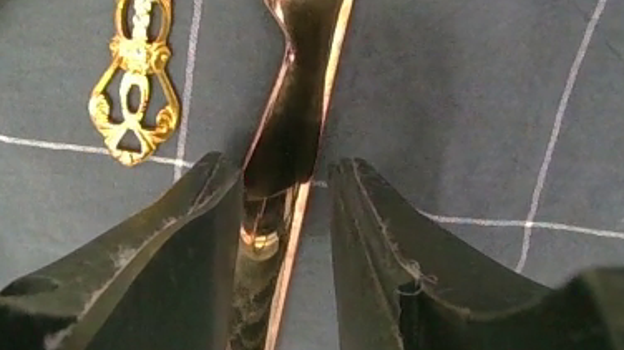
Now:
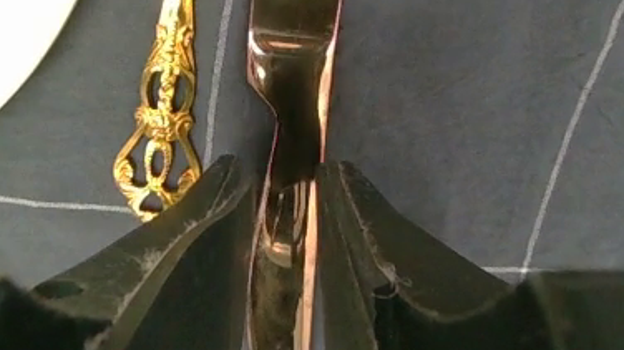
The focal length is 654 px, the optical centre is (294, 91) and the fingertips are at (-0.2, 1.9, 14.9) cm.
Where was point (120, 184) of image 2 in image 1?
[96, 122]
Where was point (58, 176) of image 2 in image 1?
[33, 111]
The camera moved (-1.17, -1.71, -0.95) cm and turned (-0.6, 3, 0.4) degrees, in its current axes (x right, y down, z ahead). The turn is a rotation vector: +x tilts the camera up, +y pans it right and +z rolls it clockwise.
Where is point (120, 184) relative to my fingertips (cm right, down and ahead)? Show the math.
Same point in image 1: (96, 122)
Lens distortion: small
With the camera's turn undone = (96, 122) rotated by (0.6, -3, -0.4) degrees = (58, 117)
Disparity in y = 117 − 184 = -67 px
Pixels from centre = 117 − 91 = 26 px
Depth = (focal length × move down − pixels from centre × move ahead) ÷ disparity = (654 × (-1.71) − 26 × (-0.95)) ÷ (-67) = (-1118.34 − (-24.7)) ÷ (-67) = -1093.64 ÷ (-67) = 16.3 cm
Right of the camera = (x − centre x) × depth ÷ focal length = (120 − 294) × 16.3 ÷ 654 = -4.3 cm
Down from the camera = (y − centre y) × depth ÷ focal length = (184 − 91) × 16.3 ÷ 654 = 2.3 cm
Offset = (right, down, depth) − fingertips = (-4.3, 2.3, 16.3) − (-0.2, 1.9, 14.9) = (-4.1, 0.4, 1.4) cm
Between the fingers? maybe
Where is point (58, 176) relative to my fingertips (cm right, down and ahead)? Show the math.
Same point in image 1: (33, 111)
Lens distortion: small
With the camera's turn undone = (33, 111) rotated by (0.6, -3, -0.4) degrees = (-7, 107)
Disparity in y = 107 − 176 = -69 px
Pixels from centre = 107 − 91 = 16 px
Depth = (focal length × move down − pixels from centre × move ahead) ÷ disparity = (654 × (-1.71) − 16 × (-0.95)) ÷ (-69) = (-1118.34 − (-15.2)) ÷ (-69) = -1103.14 ÷ (-69) = 16.0 cm
Right of the camera = (x − centre x) × depth ÷ focal length = (58 − 294) × 16.0 ÷ 654 = -5.8 cm
Down from the camera = (y − centre y) × depth ÷ focal length = (176 − 91) × 16.0 ÷ 654 = 2.1 cm
Offset = (right, down, depth) − fingertips = (-5.8, 2.1, 16.0) − (-0.2, 1.9, 14.9) = (-5.6, 0.2, 1.1) cm
Between the fingers? no
